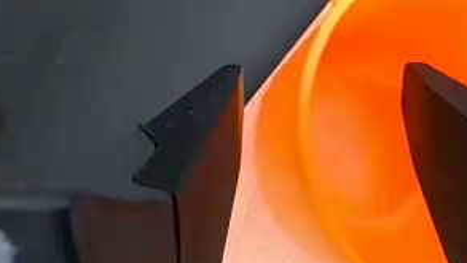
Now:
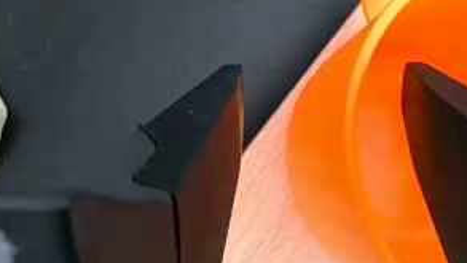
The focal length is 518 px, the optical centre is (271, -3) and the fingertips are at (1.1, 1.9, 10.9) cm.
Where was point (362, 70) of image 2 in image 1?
[317, 61]
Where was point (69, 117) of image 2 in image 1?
[47, 112]
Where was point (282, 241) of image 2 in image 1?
[250, 231]
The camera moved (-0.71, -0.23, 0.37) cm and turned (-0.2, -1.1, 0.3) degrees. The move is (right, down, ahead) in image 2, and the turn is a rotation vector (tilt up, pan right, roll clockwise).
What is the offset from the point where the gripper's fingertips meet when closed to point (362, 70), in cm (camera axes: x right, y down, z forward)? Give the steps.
In image 1: (317, 61)
Lens distortion: small
With the camera's turn undone = (317, 61) rotated by (0.2, 1.1, -0.3) degrees = (327, 59)
Parallax in x = 327 - 362 = -35 px
Pixels from centre = 327 - 271 = 56 px
Depth = (focal length * move right - pixels from centre * move ahead) / parallax = (518 * (-0.71) - 56 * 0.37) / (-35) = (-367.78 - 20.72) / (-35) = -388.5 / (-35) = 11.1 cm
Right of the camera = (x - centre x) * depth / focal length = (362 - 271) * 11.1 / 518 = 1.9 cm
Down from the camera = (y - centre y) * depth / focal length = (70 - (-3)) * 11.1 / 518 = 1.6 cm
From the fingertips = (right, down, depth) - fingertips = (1.9, 1.6, 11.1) - (1.1, 1.9, 10.9) = (0.8, -0.3, 0.2) cm
Would the fingertips close on that exact spot? yes
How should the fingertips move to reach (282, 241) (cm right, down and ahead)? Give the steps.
In image 1: (250, 231)
Lens distortion: small
With the camera's turn undone = (250, 231) rotated by (0.2, 1.1, -0.3) degrees = (261, 229)
Parallax in x = 261 - 282 = -21 px
Pixels from centre = 261 - 271 = -10 px
Depth = (focal length * move right - pixels from centre * move ahead) / parallax = (518 * (-0.71) - (-10) * 0.37) / (-21) = (-367.78 - (-3.7)) / (-21) = -364.08 / (-21) = 17.3 cm
Right of the camera = (x - centre x) * depth / focal length = (282 - 271) * 17.3 / 518 = 0.4 cm
Down from the camera = (y - centre y) * depth / focal length = (241 - (-3)) * 17.3 / 518 = 8.1 cm
From the fingertips = (right, down, depth) - fingertips = (0.4, 8.1, 17.3) - (1.1, 1.9, 10.9) = (-0.7, 6.2, 6.4) cm
Would the fingertips close on that exact spot? no
